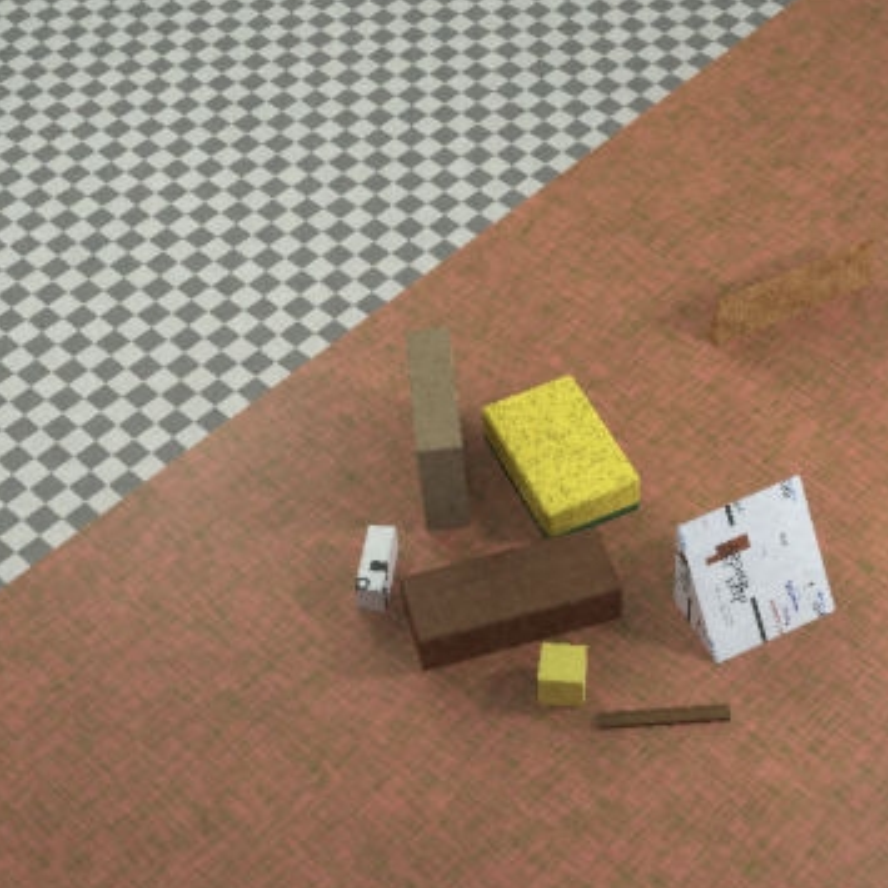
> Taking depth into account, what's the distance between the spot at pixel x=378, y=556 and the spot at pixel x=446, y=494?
59 millimeters
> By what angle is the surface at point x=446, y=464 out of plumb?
0°
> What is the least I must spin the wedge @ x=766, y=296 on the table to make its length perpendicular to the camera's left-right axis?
70°
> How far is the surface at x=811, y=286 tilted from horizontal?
90°
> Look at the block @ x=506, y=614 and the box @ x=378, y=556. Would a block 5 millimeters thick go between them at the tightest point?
yes
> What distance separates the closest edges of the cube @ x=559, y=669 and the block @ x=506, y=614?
18 millimeters
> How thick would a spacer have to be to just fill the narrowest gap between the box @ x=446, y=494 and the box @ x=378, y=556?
22 millimeters
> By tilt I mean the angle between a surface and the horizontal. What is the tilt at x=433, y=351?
0°
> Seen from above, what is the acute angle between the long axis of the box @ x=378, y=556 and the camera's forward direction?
13°
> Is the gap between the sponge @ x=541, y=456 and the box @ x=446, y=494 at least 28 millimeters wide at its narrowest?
no
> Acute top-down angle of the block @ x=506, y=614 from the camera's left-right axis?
15°
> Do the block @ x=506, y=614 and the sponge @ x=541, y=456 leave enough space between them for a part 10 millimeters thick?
yes
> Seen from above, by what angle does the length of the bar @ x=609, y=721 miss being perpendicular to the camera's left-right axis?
87°
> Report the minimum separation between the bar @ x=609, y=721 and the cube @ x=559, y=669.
10 millimeters
